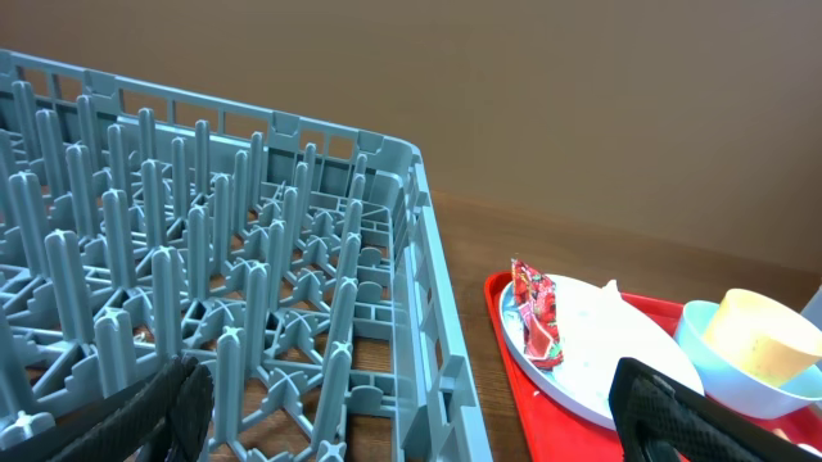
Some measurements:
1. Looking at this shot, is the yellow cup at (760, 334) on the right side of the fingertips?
yes
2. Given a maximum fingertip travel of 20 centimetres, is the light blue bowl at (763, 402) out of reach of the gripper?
yes
